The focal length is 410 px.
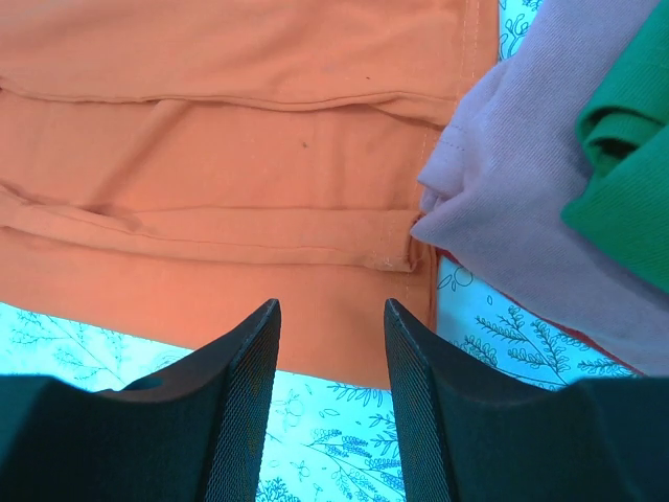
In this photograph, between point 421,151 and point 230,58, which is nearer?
point 421,151

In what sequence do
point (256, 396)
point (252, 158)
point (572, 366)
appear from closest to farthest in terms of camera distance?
1. point (256, 396)
2. point (572, 366)
3. point (252, 158)

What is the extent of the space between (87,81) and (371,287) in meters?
0.254

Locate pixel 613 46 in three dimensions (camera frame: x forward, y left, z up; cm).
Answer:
(11.6, -7.9, 6.0)

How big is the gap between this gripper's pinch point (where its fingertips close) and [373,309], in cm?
7.4

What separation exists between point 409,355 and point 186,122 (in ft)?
0.753

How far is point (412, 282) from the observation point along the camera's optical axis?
8.36 inches

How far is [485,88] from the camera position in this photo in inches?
5.17

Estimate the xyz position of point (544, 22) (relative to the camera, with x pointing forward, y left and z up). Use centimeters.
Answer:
(12.1, -6.2, 6.9)

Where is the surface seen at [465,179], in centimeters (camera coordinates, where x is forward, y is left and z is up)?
(12.6, -4.0, 2.4)

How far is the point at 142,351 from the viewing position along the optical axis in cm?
27.6

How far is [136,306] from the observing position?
27.5 cm

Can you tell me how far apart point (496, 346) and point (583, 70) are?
132mm

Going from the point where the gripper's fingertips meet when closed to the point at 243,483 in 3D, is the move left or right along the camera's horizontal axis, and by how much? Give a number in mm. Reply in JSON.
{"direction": "left", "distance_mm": 19}

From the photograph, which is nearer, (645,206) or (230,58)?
(645,206)

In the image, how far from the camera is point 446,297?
0.212m

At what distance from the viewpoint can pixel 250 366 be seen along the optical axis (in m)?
0.097

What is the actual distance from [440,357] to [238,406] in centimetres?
4.5

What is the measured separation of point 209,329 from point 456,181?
18.2 cm

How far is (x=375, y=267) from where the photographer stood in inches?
8.33

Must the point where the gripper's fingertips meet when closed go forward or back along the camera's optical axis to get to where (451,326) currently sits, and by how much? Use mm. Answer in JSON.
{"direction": "forward", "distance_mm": 61}

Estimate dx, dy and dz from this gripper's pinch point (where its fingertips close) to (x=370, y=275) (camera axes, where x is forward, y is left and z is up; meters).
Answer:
(0.070, -0.020, 0.008)

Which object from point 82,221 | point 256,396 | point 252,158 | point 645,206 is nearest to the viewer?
point 645,206

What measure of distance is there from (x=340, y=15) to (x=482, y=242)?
0.580 feet

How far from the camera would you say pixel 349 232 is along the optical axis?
8.67 inches

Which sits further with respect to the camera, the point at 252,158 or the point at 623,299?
the point at 252,158

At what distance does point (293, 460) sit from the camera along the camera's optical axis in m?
0.238
